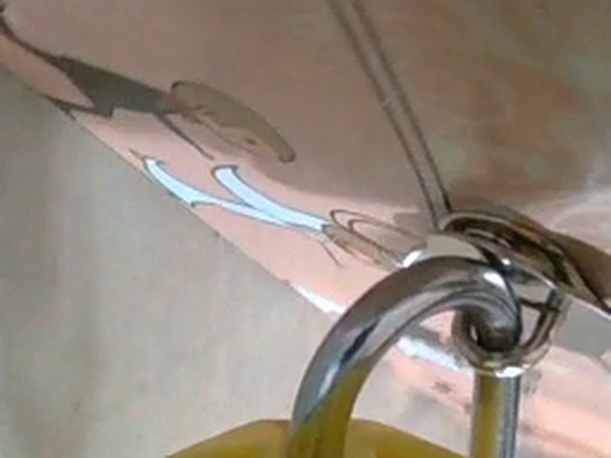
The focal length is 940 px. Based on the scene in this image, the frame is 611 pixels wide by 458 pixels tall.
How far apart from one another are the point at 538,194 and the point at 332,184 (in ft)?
0.09

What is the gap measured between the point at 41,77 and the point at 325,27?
4.5 centimetres

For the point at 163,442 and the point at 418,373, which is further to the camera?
the point at 418,373

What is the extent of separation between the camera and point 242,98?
0.09 meters

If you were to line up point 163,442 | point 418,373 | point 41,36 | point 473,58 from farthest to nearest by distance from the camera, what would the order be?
point 418,373
point 163,442
point 41,36
point 473,58

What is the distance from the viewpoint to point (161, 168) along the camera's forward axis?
0.383ft

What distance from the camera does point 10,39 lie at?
0.313 feet

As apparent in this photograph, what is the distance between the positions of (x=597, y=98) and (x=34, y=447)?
83 mm

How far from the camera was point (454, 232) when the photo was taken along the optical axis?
0.10 m

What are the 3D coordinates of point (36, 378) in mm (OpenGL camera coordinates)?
(-32, -18, -114)

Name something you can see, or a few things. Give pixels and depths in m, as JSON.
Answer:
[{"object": "padlock", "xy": [368, 323], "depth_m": 0.080}]

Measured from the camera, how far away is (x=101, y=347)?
0.398ft

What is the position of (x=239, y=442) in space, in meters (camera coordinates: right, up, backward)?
(-0.006, -0.019, -0.086)

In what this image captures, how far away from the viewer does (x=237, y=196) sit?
4.60 inches

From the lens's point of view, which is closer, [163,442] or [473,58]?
[473,58]

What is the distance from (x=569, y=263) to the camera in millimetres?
91

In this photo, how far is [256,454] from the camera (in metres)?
0.09

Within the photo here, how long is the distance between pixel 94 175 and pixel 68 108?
1.0 centimetres
